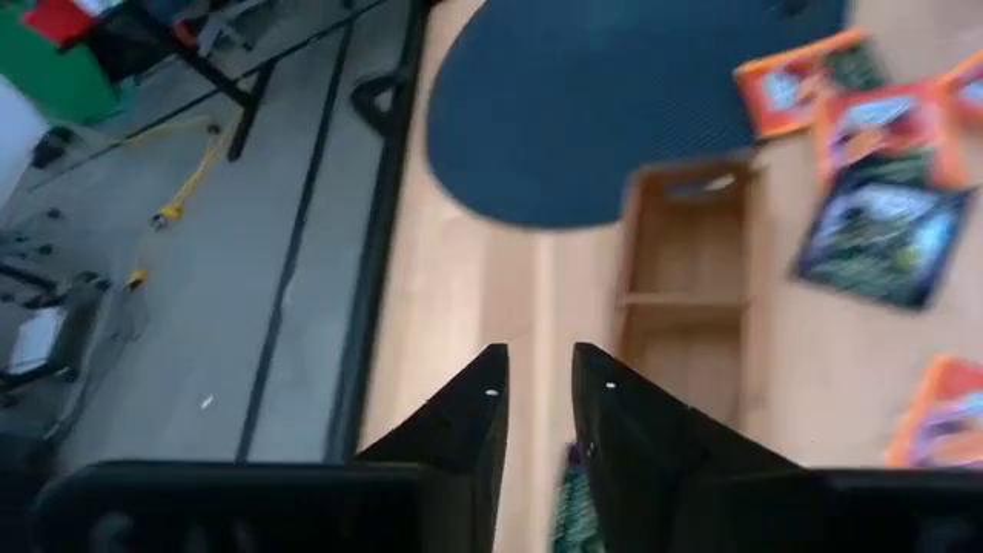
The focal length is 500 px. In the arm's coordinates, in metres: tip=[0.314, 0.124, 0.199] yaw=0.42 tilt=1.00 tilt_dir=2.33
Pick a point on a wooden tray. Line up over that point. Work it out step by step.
Wooden tray: pixel (681, 301)
Going straight down, the gripper lands at: (694, 502)
Offset right in the picture ~ 0.020 m, ignoring height (the point only appears left of the landing spot because of the viewpoint)
Offset up in the picture ~ 0.092 m
Picture right, in the arm's axes = (cos(yaw), sin(yaw)) = (cos(0.42), sin(0.42)) = (0.913, 0.408)
Picture up, in the arm's axes = (-sin(yaw), cos(yaw)) = (-0.408, 0.913)
Move = offset right * picture right + offset up * picture up = 0.020 * (0.913, 0.408) + 0.092 * (-0.408, 0.913) = (-0.019, 0.092) m
Goal = tip + move = (0.314, 0.124) + (-0.019, 0.092) = (0.295, 0.216) m
Distance to move = sqrt((-0.019)**2 + 0.092**2) = 0.094 m
Lined up before moving (within 0.02 m)? 0.094 >= 0.02, so no
